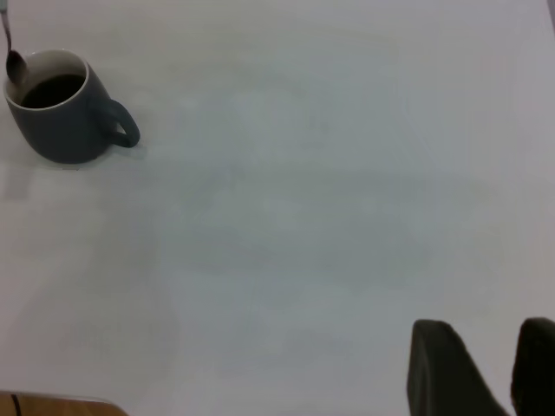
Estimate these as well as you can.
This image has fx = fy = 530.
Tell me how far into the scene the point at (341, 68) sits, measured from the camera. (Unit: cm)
64.7 centimetres

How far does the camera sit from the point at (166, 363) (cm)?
46.9 centimetres

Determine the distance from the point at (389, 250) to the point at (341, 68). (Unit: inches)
9.9 inches

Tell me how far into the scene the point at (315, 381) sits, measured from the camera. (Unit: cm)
46.1 centimetres

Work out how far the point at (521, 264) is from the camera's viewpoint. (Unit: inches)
20.3 inches

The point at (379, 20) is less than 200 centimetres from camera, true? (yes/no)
yes

